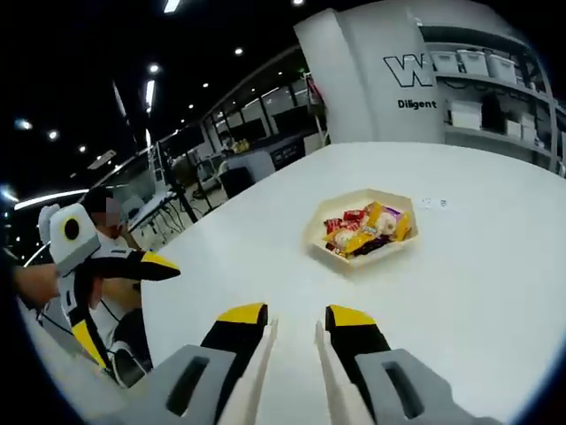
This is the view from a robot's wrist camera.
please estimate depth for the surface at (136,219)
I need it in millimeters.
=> 635 mm
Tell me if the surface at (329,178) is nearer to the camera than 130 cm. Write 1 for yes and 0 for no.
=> 1
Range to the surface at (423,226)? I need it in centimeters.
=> 28.7 cm
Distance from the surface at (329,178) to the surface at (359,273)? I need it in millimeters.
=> 417 mm
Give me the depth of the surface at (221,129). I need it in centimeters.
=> 484.8 cm
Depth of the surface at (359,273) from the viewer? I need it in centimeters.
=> 25.7 cm
